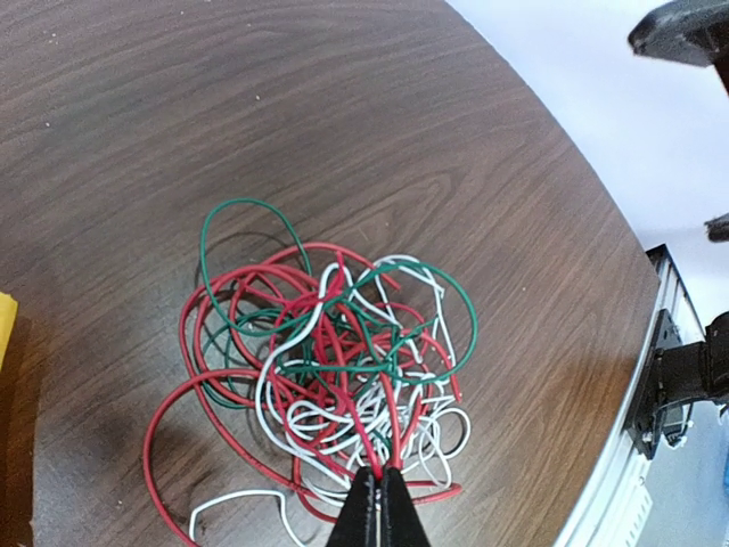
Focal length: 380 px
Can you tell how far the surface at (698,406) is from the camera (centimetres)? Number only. 39.6
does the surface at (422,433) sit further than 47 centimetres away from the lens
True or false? false
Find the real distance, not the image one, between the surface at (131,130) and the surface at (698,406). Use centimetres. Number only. 70.7
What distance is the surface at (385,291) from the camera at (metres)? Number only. 0.239
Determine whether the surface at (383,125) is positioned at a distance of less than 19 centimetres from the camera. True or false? false
